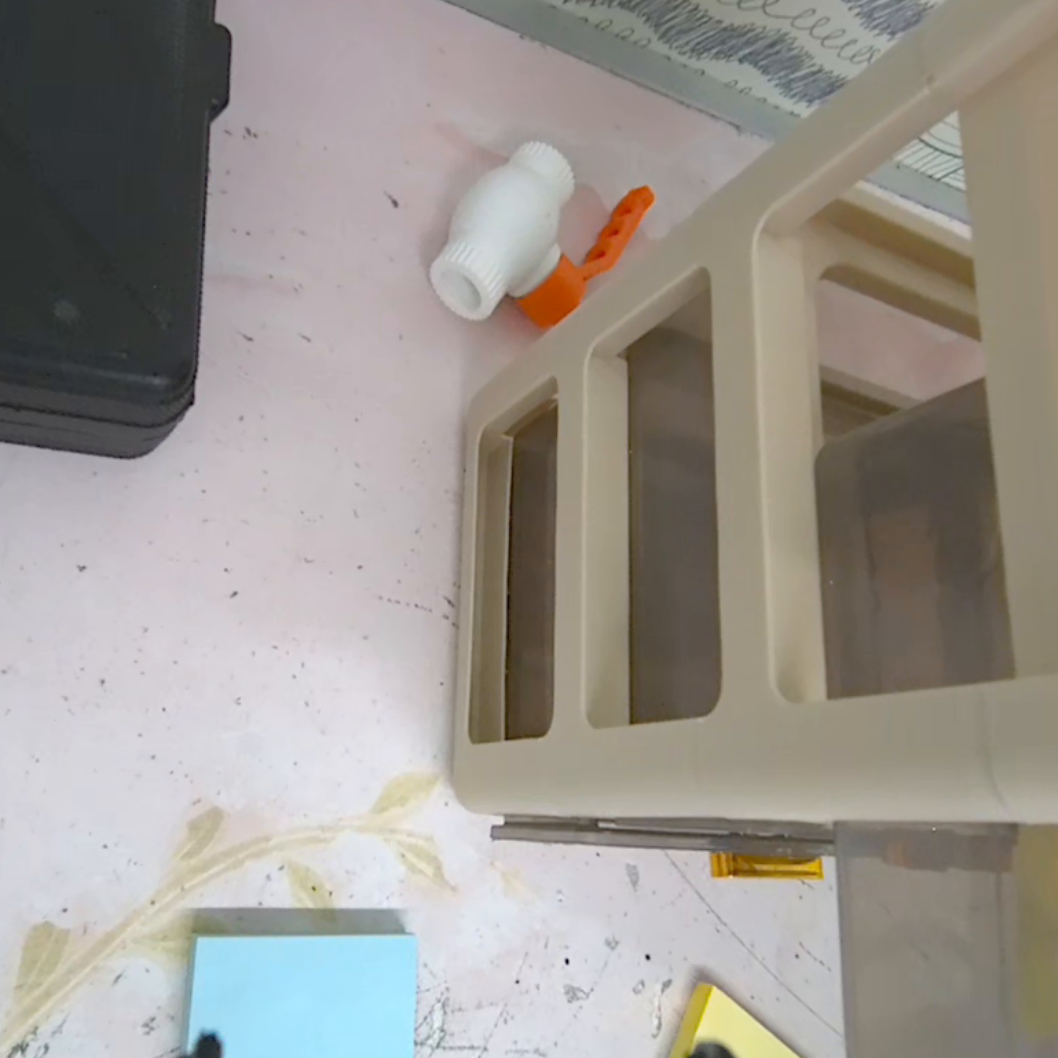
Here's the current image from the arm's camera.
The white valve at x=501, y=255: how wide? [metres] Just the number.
0.046
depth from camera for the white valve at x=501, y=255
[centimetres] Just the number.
37.4
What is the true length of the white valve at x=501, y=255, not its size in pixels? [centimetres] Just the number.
7.5
